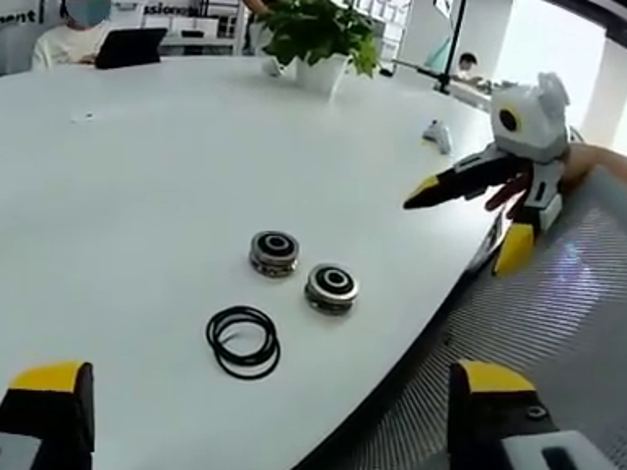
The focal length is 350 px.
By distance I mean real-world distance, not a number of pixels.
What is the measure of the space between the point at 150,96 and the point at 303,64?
1.510 ft

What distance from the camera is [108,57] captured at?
0.77 m

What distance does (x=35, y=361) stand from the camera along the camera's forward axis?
0.16 meters

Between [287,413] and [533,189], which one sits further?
[533,189]

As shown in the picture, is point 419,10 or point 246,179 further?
point 419,10

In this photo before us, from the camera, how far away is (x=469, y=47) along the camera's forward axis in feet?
14.97

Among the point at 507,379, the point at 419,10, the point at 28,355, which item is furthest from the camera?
the point at 419,10

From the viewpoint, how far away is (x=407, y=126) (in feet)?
2.79

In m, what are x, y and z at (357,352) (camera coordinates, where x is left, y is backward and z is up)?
(-0.033, -0.243, -0.087)

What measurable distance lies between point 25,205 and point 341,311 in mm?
333

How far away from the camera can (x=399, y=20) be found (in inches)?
160.34

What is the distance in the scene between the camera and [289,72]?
1.11 metres

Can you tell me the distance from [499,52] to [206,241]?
5796mm

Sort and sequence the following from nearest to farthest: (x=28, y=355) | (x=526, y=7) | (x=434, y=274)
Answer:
(x=28, y=355) < (x=434, y=274) < (x=526, y=7)

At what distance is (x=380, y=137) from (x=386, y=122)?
6.37 inches

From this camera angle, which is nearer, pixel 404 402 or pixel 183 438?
pixel 183 438

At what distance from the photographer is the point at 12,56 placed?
90.1cm

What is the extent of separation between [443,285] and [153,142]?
42.3 cm

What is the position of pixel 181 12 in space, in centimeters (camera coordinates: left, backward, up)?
(112.1, -237.0, 193.7)

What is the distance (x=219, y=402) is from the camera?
0.18 m

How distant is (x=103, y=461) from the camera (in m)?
0.13

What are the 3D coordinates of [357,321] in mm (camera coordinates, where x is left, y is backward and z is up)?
(-36, -268, -69)

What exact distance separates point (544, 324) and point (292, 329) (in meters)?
0.18
